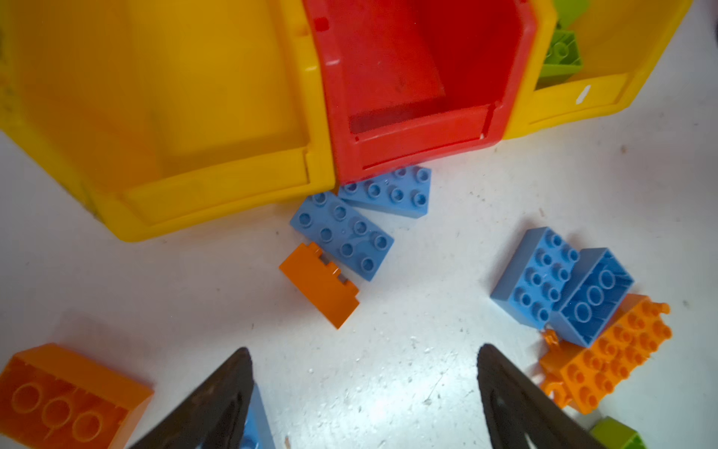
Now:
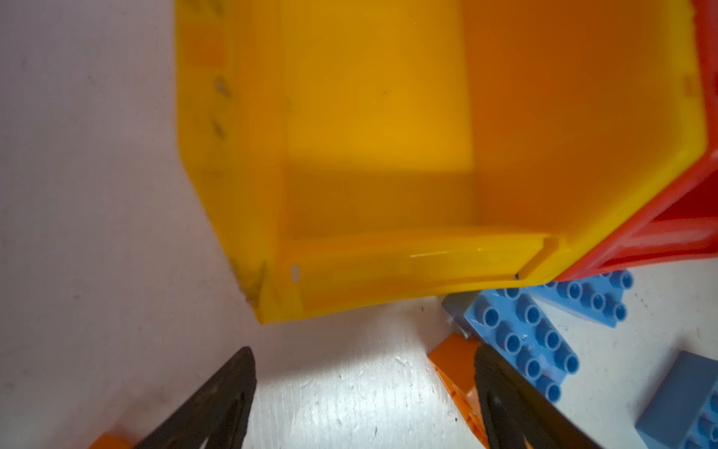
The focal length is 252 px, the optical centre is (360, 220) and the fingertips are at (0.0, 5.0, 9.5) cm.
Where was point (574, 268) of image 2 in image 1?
[338, 166]
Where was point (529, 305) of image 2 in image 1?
[336, 206]
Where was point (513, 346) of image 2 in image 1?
[329, 237]
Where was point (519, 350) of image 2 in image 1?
[331, 237]
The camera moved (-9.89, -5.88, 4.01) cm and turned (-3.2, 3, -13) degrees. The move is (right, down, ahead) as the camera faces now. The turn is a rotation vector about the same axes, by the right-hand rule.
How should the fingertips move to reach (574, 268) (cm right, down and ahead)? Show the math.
In image 1: (338, 166)
Lens distortion: small
Without the rotation = (338, 166) rotated by (3.2, -3, 13) degrees = (339, 146)
Shift in x = 339 - 574 = -235 px
Pixels from centre = 339 - 360 = -21 px
Depth = (focal length * move right - pixels from centre * move ahead) / shift = (252 * (-9.89) - (-21) * 4.01) / (-235) = (-2492.28 - (-84.21)) / (-235) = -2408.07 / (-235) = 10.2 cm
Right of the camera: about 8.7 cm
Down from the camera: about 1.8 cm
Offset = (right, down, depth) - fingertips = (8.7, 1.8, 10.2) - (0.0, 5.0, 9.5) = (8.7, -3.2, 0.7) cm
Is that point where the fingertips would close? no
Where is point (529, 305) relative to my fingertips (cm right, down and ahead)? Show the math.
In image 1: (336, 206)
Lens distortion: small
Without the rotation = (336, 206) rotated by (3.2, -3, 13) degrees = (328, 185)
Shift in x = 328 - 529 = -201 px
Pixels from centre = 328 - 360 = -32 px
Depth = (focal length * move right - pixels from centre * move ahead) / shift = (252 * (-9.89) - (-32) * 4.01) / (-201) = (-2492.28 - (-128.32)) / (-201) = -2363.96 / (-201) = 11.8 cm
Right of the camera: about 8.0 cm
Down from the camera: about 3.7 cm
Offset = (right, down, depth) - fingertips = (8.0, 3.7, 11.8) - (0.0, 5.0, 9.5) = (8.0, -1.3, 2.3) cm
Is that point where the fingertips would close? no
